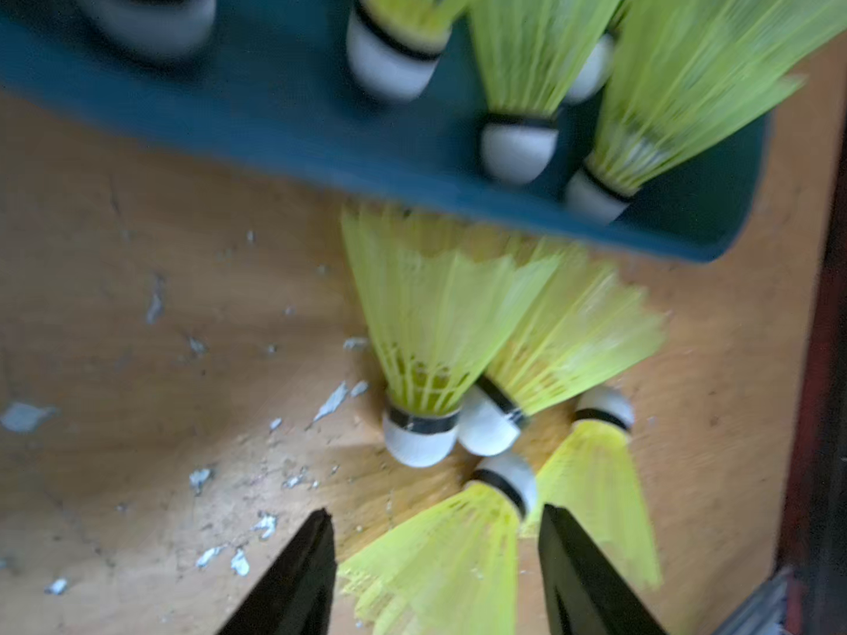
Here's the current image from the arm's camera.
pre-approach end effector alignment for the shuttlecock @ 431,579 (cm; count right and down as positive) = [0, 5]
